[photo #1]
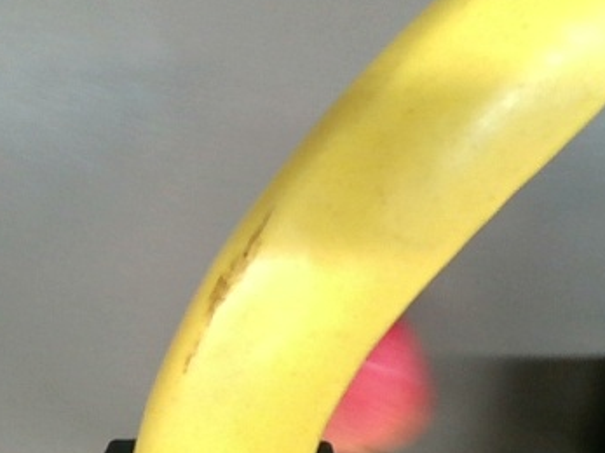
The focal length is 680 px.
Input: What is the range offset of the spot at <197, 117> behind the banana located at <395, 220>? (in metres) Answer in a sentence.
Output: How much farther the spot at <197, 117> is than the banana located at <395, 220> from the camera: 0.219 metres.
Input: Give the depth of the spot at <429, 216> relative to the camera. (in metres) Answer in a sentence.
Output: The distance from the camera to the spot at <429, 216> is 0.120 metres.
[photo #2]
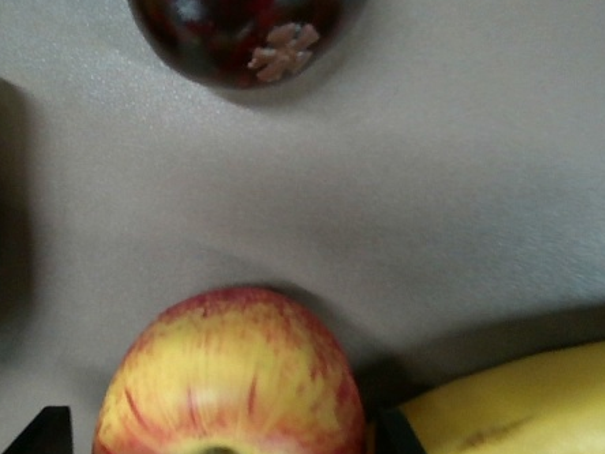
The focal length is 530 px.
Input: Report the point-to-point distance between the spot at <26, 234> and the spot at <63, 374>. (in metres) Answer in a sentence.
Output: The 3D distance between the spot at <26, 234> and the spot at <63, 374> comes to 0.052 metres.
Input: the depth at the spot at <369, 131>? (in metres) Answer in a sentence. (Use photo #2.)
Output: The camera's distance to the spot at <369, 131> comes out to 0.168 metres.
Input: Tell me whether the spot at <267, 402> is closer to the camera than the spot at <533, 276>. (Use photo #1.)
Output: Yep.
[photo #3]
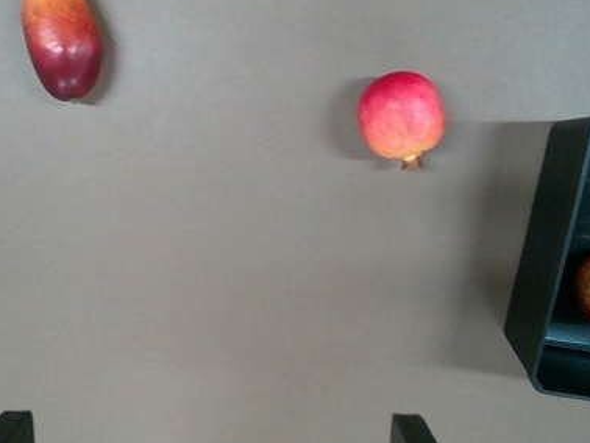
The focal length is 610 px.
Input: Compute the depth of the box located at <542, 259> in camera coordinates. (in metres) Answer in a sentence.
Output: From where the picture was taken, the box located at <542, 259> is about 0.555 metres away.
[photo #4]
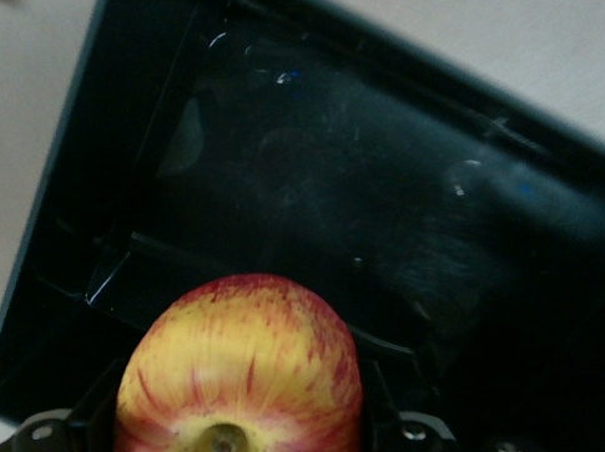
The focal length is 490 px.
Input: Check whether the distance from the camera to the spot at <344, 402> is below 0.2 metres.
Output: Yep.
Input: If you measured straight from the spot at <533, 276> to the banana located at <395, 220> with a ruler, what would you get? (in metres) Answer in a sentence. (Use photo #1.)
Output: A straight line from the spot at <533, 276> to the banana located at <395, 220> would be 0.260 metres long.
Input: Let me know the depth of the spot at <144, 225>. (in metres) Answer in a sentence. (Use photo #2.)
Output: Seen from the camera, the spot at <144, 225> lies at a depth of 0.173 metres.
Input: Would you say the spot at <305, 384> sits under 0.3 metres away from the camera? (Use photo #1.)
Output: Yep.
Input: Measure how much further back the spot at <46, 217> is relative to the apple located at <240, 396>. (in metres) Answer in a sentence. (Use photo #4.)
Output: Seen from the camera, the spot at <46, 217> lies further off than the apple located at <240, 396> by about 0.102 metres.
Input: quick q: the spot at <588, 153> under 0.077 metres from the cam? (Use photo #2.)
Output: Nope.
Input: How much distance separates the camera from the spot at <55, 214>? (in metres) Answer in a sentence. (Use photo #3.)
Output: Judging by eye, the spot at <55, 214> is 0.608 metres from the camera.
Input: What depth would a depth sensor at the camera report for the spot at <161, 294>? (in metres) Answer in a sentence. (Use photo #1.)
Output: Measured from the camera, the spot at <161, 294> is 0.352 metres away.
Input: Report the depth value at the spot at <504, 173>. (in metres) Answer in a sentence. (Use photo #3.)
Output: In camera coordinates, the spot at <504, 173> has a depth of 0.601 metres.
